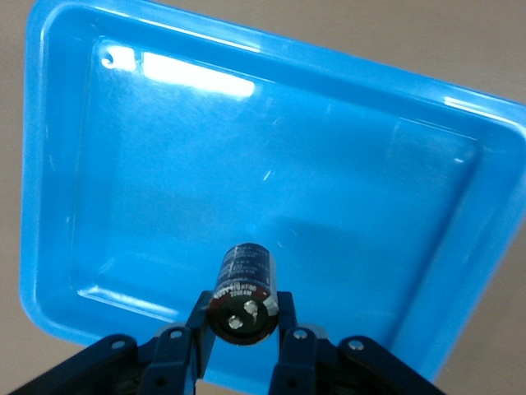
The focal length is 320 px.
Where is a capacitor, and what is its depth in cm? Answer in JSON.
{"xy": [244, 288], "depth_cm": 13.3}
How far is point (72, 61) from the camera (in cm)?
21.4
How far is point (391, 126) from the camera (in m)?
0.221
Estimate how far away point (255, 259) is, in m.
0.155
